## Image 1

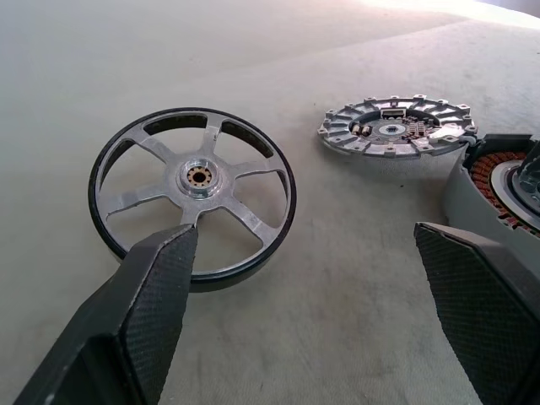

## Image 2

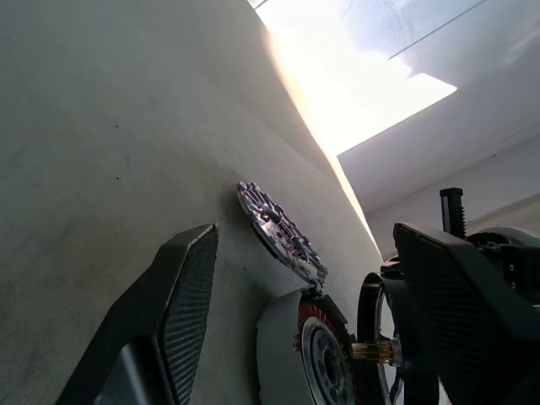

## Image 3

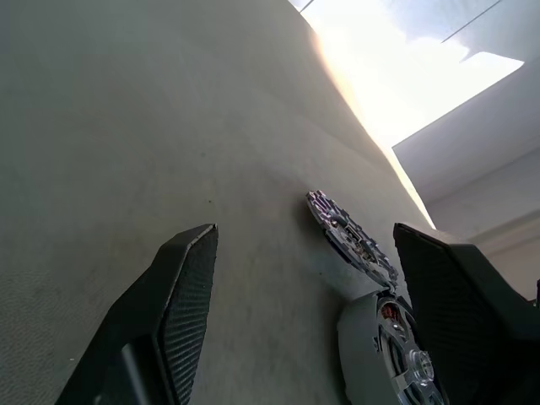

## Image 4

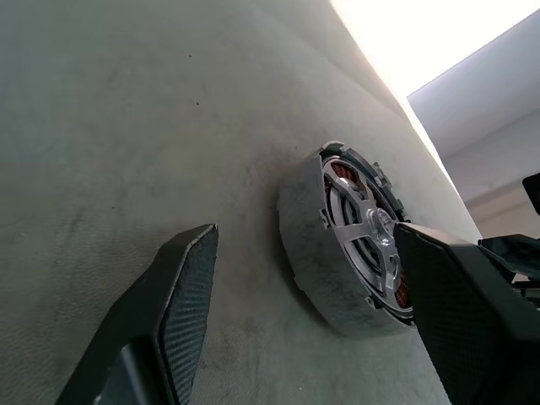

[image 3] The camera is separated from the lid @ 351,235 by 9.7 in.
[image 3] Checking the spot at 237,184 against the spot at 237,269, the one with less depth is the spot at 237,269.
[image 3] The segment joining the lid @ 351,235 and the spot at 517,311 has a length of 7.4 in.
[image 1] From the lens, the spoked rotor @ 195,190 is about 5.4 in away.
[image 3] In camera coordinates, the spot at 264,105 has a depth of 12.5 in.
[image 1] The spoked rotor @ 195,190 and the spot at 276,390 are 3.1 in apart.
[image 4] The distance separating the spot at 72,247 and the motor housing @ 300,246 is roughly 3.2 in.
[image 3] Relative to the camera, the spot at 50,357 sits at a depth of 3.6 in.
